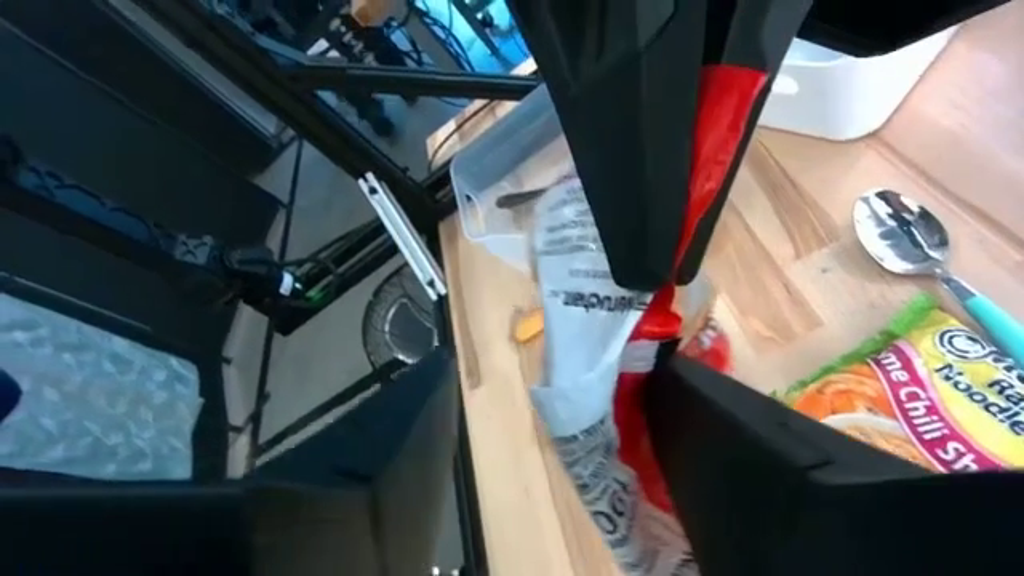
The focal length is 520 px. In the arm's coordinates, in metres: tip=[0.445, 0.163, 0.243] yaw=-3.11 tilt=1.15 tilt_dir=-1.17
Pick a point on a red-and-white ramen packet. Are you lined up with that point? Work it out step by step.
Red-and-white ramen packet: pixel (613, 327)
Where the gripper would land if it went straight down: (559, 372)
Offset right in the picture ~ 0.017 m
Offset up in the picture ~ 0.000 m
Picture right, in the arm's axes = (cos(yaw), sin(yaw)) = (cos(-3.11), sin(-3.11)) = (-1.000, -0.032)
Picture up, in the arm's axes = (-sin(yaw), cos(yaw)) = (0.032, -1.000)
Move = offset right * picture right + offset up * picture up = 0.017 * (-1.000, -0.032) + 0.000 * (0.032, -1.000) = (-0.017, -0.001) m
New position = tip + move = (0.445, 0.163) + (-0.017, -0.001) = (0.428, 0.162) m
Length of the move = sqrt((-0.017)**2 + (-0.001)**2) = 0.017 m
Lined up (within 0.02 m)? 0.017 < 0.02, so yes
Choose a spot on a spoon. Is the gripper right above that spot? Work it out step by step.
Spoon: pixel (901, 232)
Where the gripper would land if it went straight down: (559, 372)
Offset right in the picture ~ 0.090 m
Offset up in the picture ~ 0.153 m
Picture right, in the arm's axes = (cos(yaw), sin(yaw)) = (cos(-3.11), sin(-3.11)) = (-1.000, -0.032)
Picture up, in the arm's axes = (-sin(yaw), cos(yaw)) = (0.032, -1.000)
Move = offset right * picture right + offset up * picture up = 0.090 * (-1.000, -0.032) + 0.153 * (0.032, -1.000) = (-0.085, -0.156) m
New position = tip + move = (0.445, 0.163) + (-0.085, -0.156) = (0.360, 0.007) m
Length of the move = sqrt((-0.085)**2 + (-0.156)**2) = 0.178 m
Lined up (within 0.02 m)? 0.178 >= 0.02, so no
